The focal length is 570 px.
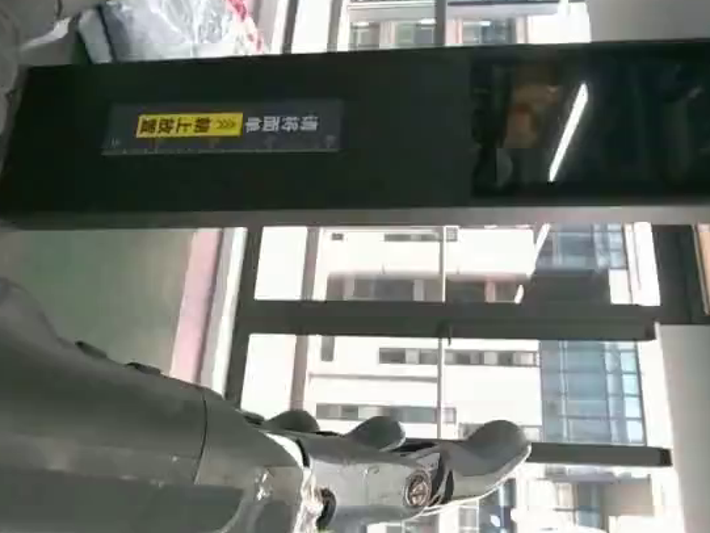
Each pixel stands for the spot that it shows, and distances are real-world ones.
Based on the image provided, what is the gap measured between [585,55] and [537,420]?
8.102 feet

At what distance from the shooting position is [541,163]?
16.60 inches

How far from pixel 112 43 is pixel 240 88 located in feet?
0.922

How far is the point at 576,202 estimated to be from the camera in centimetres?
40.9

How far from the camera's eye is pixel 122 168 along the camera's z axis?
1.569 feet

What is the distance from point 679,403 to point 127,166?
8.490ft

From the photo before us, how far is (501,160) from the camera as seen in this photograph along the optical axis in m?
0.427

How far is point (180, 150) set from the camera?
1.557ft

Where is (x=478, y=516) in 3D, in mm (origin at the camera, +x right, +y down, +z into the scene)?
(563, 1141, 2525)

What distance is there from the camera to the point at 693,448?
2313mm

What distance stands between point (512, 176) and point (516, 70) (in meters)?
0.093

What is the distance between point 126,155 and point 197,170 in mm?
65

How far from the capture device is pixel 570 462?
2.533 m

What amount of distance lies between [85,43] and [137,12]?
0.239 feet

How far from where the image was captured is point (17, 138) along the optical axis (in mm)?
502

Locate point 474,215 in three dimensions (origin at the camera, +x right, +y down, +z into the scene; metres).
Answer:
(0.091, -0.038, 0.428)

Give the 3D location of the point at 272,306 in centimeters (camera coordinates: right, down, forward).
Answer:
(-44.5, 21.9, 309.9)

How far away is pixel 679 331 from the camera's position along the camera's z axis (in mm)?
2504
